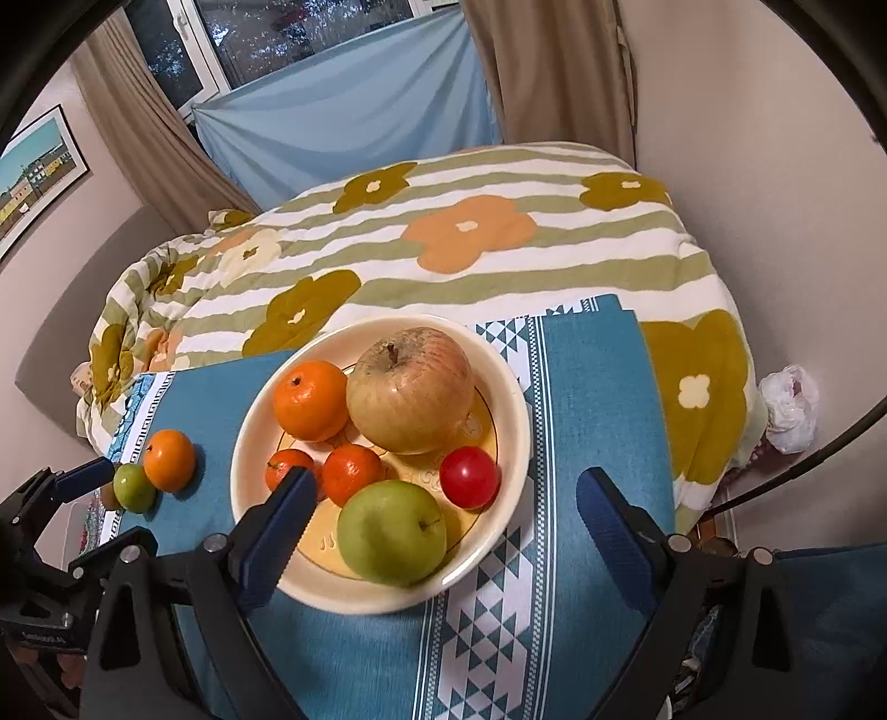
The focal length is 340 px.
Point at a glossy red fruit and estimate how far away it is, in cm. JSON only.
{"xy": [469, 473], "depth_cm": 16.4}
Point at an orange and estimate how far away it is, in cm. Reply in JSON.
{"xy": [309, 396], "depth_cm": 20.1}
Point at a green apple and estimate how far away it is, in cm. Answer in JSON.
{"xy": [392, 528], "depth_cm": 13.7}
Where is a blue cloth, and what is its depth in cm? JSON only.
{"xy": [398, 93], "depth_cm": 97.6}
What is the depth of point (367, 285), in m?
0.64
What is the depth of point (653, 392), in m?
0.18
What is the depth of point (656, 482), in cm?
15.6
